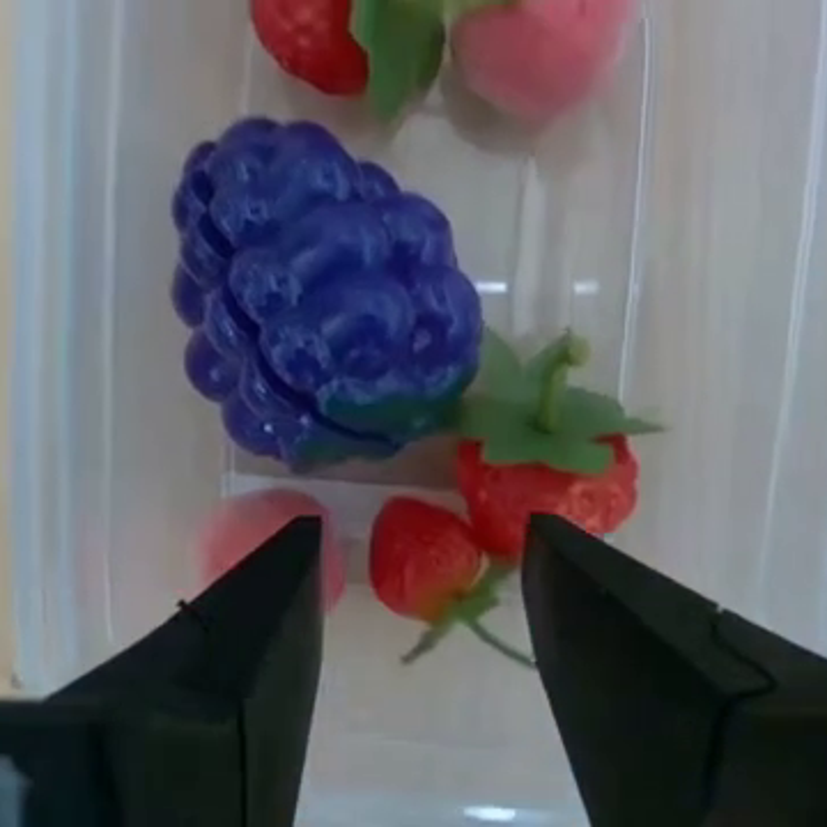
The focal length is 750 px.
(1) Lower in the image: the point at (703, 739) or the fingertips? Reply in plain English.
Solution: In the image, the point at (703, 739) appears lower than the fingertips.
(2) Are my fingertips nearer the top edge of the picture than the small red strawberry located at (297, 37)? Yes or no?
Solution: No.
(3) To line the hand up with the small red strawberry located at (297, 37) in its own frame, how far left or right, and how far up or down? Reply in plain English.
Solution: Aligning the claw with the small red strawberry located at (297, 37) in the gripper frame takes 1.9 cm to the left and 7.1 cm up.
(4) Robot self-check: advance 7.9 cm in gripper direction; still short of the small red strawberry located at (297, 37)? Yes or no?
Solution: no
